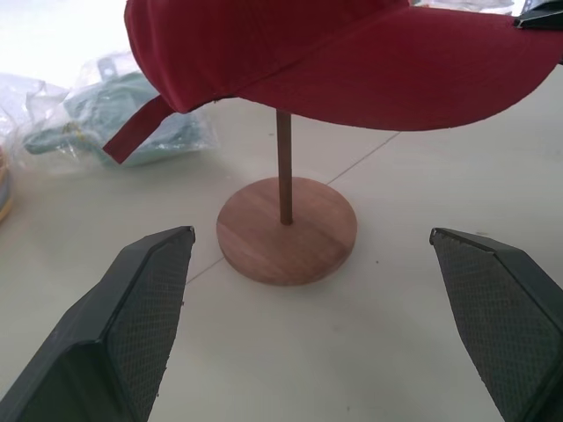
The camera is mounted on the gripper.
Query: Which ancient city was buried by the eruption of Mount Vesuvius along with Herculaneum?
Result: Pompeii
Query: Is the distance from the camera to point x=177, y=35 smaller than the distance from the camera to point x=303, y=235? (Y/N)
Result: Y
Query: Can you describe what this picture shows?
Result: A red cap rests on a wooden stand with a round base on a pale surface, with two dark gripper fingers in front and plastic-wrapped items behind.
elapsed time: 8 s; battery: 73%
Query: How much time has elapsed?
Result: The elapsed time is 8 seconds.
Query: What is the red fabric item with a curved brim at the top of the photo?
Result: A baseball cap
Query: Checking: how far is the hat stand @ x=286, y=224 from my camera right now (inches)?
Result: Approximately 13.0 in
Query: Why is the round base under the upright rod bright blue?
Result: It isn't blue; it's brown.
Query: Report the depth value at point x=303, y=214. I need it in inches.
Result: Approximately 13.4 in
